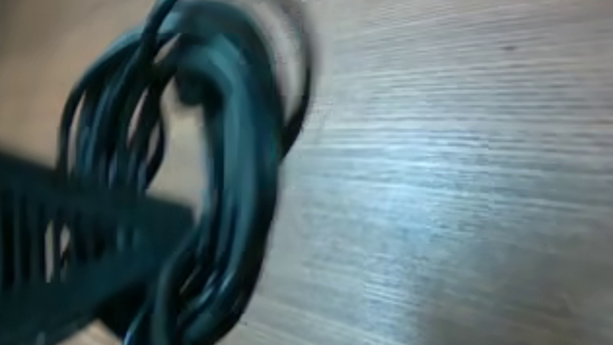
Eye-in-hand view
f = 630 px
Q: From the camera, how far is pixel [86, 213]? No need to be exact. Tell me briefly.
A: Looks like 16cm.
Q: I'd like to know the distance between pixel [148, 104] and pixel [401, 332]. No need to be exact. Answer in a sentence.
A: I get 14cm.
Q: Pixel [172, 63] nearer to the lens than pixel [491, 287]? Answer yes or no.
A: Yes
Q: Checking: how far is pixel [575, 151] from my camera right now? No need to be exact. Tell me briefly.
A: 23cm.
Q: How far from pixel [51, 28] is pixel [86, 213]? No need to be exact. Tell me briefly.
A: 58cm or so.
